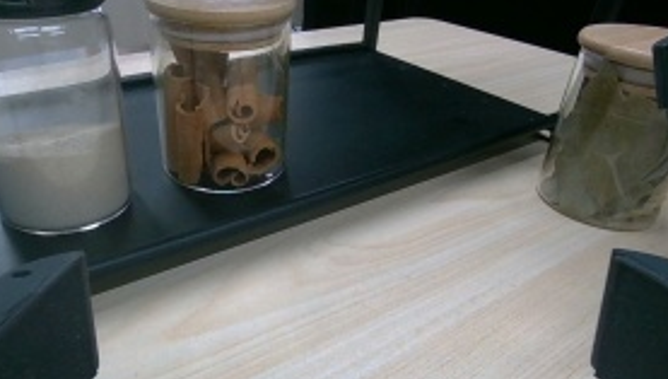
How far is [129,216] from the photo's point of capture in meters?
0.21

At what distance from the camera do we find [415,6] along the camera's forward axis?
4.548 feet

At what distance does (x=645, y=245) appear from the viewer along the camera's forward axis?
9.61 inches

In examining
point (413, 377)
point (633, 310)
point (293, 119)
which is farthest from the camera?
point (293, 119)

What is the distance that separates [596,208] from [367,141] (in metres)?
0.12

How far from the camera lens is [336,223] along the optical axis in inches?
9.36

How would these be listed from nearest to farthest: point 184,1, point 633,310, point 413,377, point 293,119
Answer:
point 633,310
point 413,377
point 184,1
point 293,119

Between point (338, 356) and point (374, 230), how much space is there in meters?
0.08

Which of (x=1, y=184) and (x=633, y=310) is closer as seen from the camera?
(x=633, y=310)

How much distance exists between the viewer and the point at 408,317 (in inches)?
7.34

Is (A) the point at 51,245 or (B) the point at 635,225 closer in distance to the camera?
(A) the point at 51,245

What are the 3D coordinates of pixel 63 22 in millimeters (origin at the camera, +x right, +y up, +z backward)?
(-88, 54, -170)

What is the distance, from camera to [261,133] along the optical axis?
0.24m

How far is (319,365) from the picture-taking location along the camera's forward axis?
162mm

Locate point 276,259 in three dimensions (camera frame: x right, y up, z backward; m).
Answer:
(-0.024, -0.028, -0.210)

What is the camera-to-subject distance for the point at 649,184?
0.24m

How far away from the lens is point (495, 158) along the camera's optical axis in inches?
12.70

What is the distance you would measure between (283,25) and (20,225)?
13.5 centimetres

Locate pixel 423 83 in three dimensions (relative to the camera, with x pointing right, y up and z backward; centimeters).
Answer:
(6.8, 8.2, -41.9)

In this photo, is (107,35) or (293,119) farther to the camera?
(293,119)

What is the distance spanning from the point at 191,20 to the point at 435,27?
1.658ft

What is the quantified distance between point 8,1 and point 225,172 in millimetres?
107

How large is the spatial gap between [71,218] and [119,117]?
0.144 feet
